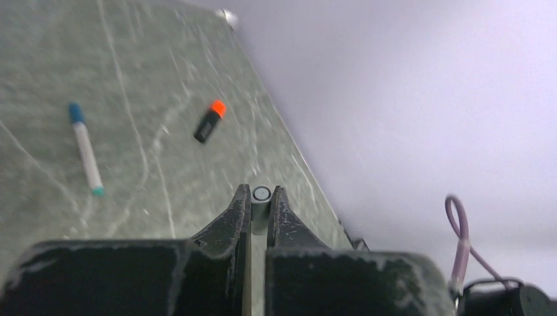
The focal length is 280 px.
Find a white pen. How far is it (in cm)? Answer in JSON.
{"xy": [78, 120], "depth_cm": 35.8}
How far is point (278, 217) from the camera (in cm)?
9.9
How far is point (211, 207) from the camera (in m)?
0.46
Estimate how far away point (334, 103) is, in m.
0.72
